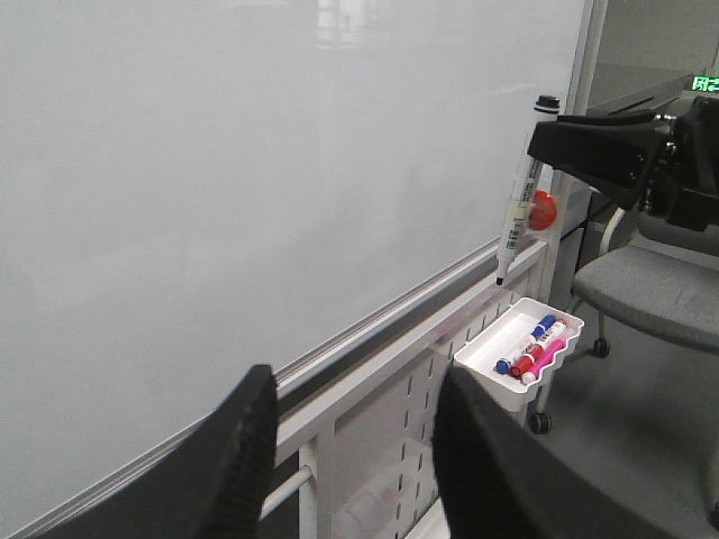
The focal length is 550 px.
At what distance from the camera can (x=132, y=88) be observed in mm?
233

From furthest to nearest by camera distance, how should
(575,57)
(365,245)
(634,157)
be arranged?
(575,57)
(365,245)
(634,157)

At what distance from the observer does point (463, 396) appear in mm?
97

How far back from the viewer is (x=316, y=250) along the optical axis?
0.36 m

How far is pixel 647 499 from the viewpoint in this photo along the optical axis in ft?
4.41

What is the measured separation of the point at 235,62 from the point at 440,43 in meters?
0.20

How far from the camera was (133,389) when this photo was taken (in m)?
0.28

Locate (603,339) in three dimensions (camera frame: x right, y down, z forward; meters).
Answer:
(0.829, 0.316, 1.899)

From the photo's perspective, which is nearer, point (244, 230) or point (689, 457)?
point (244, 230)

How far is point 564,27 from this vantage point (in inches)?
23.94

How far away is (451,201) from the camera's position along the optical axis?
503mm

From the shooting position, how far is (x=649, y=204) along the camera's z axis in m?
0.33

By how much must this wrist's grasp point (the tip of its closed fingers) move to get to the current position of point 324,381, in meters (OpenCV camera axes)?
(-0.028, 0.071, 0.313)

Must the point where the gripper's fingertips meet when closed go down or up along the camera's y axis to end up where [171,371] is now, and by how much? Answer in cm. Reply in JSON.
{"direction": "down", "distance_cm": 3.2}

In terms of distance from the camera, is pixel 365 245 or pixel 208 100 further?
pixel 365 245

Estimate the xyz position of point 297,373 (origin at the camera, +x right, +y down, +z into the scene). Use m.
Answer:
(-0.043, 0.087, 0.381)

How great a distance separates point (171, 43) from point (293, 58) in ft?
0.25

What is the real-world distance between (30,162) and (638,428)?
1.72 metres

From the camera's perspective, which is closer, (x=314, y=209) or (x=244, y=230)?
(x=244, y=230)

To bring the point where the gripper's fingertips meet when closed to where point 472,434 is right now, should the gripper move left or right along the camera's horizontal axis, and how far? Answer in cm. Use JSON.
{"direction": "right", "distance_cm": 1.8}

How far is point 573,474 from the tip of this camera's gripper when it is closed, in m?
0.05

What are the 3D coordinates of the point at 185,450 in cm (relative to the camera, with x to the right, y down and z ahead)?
(-2.5, 2.9, 7.9)

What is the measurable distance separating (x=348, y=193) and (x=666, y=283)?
134.5 cm

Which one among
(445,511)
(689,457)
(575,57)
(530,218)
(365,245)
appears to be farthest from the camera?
(689,457)

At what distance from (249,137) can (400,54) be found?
142 millimetres

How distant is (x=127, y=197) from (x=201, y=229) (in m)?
0.04

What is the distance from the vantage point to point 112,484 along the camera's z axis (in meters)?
0.28
